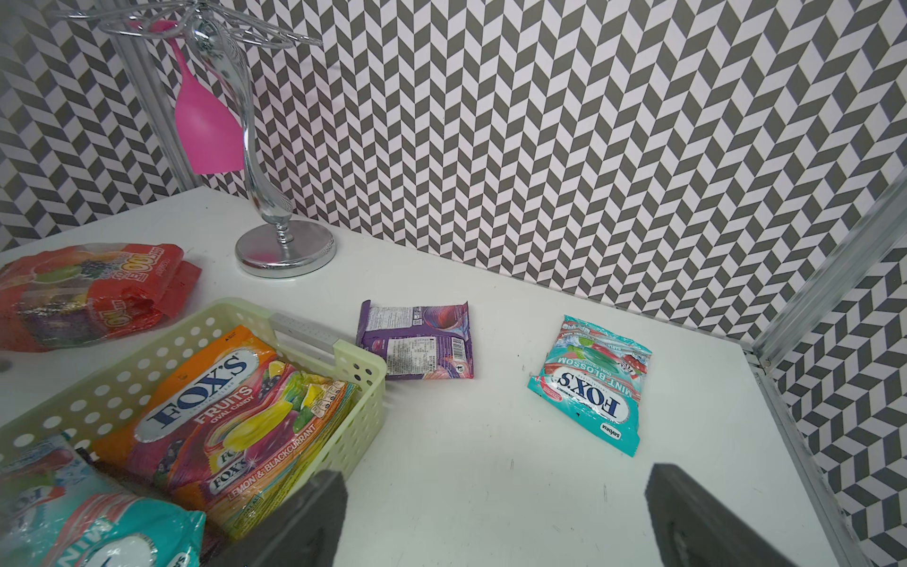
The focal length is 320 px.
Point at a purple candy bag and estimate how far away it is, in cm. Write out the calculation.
Position in the image: (420, 337)
Opposite edges: (356, 339), (471, 339)
Size in the image = 471 − 356 = 115 px
True size ≈ 15.4 cm
Distance from the camera = focal length × true size / size in the image = 320 × 15.4 / 115 = 42.9 cm
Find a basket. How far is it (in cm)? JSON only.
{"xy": [115, 404], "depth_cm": 28.7}
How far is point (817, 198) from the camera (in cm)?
43.0
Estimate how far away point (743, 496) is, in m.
0.352
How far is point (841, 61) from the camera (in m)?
0.354
